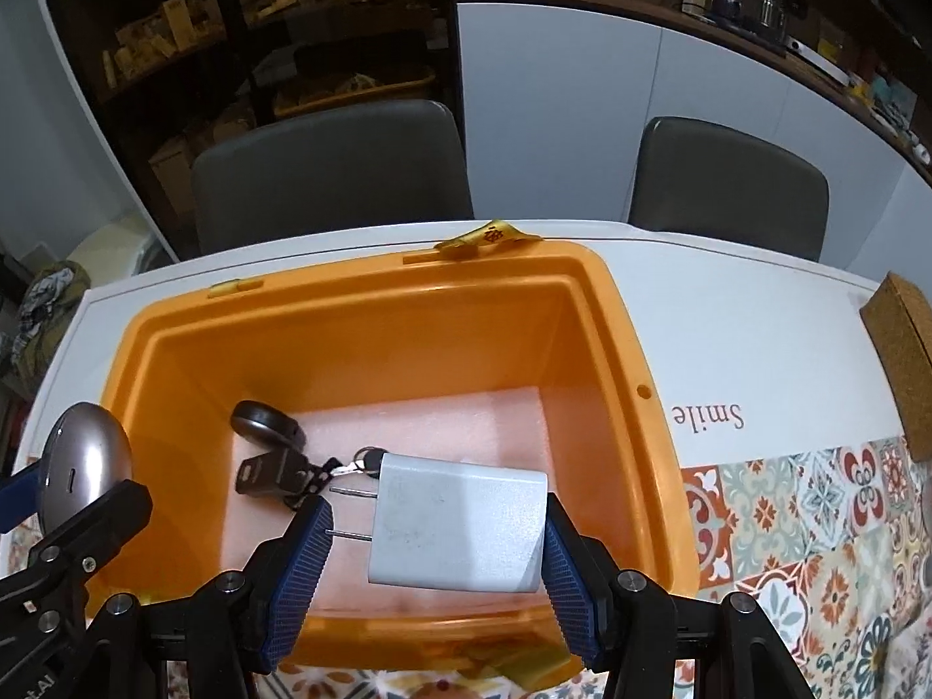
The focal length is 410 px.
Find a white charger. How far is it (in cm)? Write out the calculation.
Location: (450, 527)
Edge pixels: (431, 588), (441, 460)
Apparent size = sqrt((441 - 431)^2 + (588 - 460)^2) = 128 px
True size: about 3.4 cm
Distance = focal length * true size / apparent size = 410 * 3.4 / 128 = 10.9 cm
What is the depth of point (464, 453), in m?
0.292
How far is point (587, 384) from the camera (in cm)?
19.7
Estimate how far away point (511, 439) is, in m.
0.291
